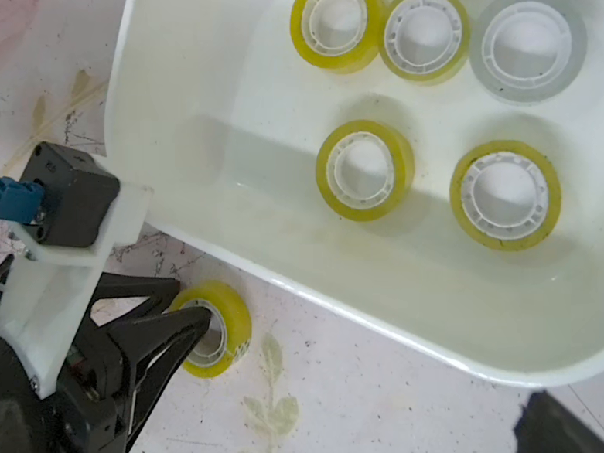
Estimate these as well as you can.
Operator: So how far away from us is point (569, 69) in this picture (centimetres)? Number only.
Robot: 21.9
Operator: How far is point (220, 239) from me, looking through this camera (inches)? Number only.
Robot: 9.9
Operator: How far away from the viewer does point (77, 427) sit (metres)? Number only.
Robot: 0.226
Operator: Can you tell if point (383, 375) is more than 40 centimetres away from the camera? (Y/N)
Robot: N.
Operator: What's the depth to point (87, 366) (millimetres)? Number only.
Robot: 235
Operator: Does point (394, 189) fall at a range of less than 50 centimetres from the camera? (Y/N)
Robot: Y.
